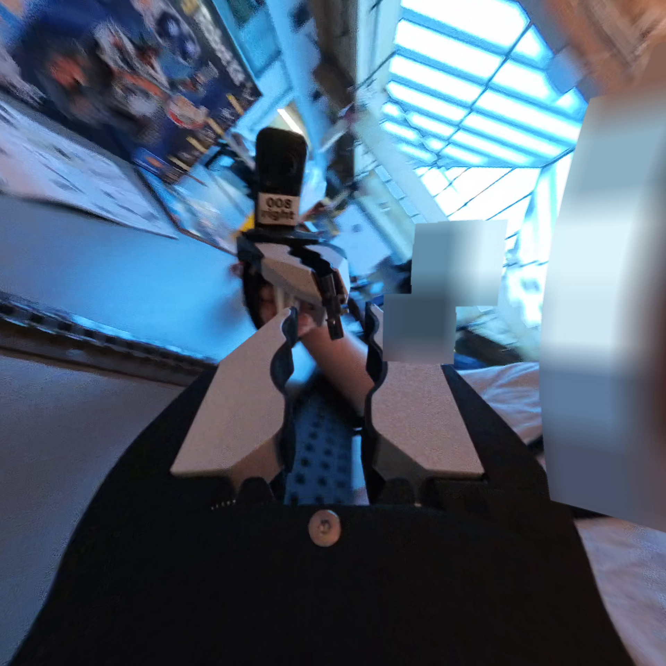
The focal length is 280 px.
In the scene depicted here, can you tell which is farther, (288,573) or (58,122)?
(58,122)

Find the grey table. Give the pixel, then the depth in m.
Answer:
[126, 274], 0.250 m

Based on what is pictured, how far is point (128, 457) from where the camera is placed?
0.218 ft

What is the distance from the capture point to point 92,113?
1.096 ft

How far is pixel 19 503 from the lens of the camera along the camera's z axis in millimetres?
110

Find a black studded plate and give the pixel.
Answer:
[321,450]

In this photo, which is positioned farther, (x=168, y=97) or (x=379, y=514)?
(x=168, y=97)

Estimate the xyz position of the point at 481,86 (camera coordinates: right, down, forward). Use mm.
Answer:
(2632, -4371, 4949)

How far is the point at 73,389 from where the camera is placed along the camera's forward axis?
0.15 metres

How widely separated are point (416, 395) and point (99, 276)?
259 millimetres

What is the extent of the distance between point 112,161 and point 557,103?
22.315ft

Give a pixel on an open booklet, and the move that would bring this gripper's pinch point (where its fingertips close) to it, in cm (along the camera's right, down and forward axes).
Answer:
(72, 173), offset (-25.5, -14.2, 12.1)

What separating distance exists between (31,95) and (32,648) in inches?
18.31

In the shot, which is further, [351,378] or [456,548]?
[351,378]

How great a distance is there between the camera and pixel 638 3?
176.0 cm

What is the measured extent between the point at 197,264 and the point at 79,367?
0.25 m

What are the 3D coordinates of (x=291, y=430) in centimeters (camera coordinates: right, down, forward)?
(-1.1, 2.6, 7.5)

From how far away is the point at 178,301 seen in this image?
0.29 meters

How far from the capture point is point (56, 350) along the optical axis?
0.16 metres

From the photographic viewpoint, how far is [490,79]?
4.78 m
